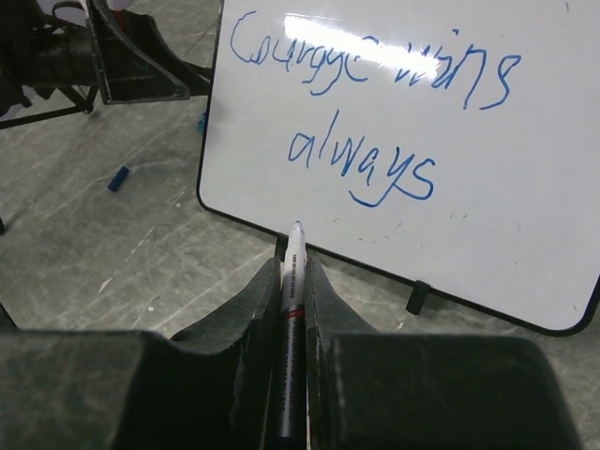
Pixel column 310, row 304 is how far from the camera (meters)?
roughly 0.099 meters
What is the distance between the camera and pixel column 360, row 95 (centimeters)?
roughly 34.5 centimeters
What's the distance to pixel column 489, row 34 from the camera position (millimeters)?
roughly 286 millimeters
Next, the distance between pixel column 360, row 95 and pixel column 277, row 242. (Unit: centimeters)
roughly 18.3 centimeters
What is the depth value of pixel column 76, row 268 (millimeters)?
roughly 504 millimeters
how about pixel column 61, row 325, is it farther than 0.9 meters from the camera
no
